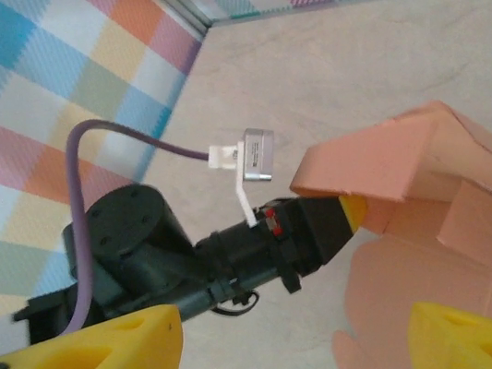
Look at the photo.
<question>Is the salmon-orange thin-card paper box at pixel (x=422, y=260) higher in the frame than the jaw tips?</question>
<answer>yes</answer>
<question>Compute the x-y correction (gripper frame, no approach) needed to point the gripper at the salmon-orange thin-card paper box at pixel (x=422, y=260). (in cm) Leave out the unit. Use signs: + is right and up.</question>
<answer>[9.8, -9.7]</answer>
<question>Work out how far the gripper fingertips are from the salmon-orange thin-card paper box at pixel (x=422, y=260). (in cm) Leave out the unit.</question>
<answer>20.4</answer>
